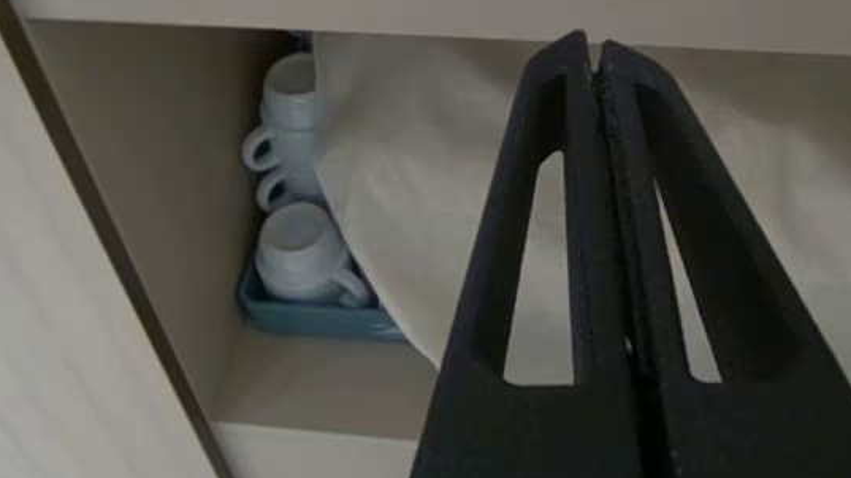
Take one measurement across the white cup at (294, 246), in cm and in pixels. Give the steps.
Actual span: about 7.9 cm
Edges: (277, 211), (323, 301)
Span in pixels = sqrt((323 - 277)^2 + (301 - 211)^2) = 101 px
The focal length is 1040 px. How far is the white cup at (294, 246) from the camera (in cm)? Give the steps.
Distance = focal length * actual span / span in pixels = 1040 * 7.9 / 101 = 81.3 cm
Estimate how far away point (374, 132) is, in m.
0.74
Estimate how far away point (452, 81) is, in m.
0.74
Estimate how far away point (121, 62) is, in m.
0.61
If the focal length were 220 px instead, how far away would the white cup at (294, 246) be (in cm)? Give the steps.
Distance = focal length * actual span / span in pixels = 220 * 7.9 / 101 = 17.2 cm
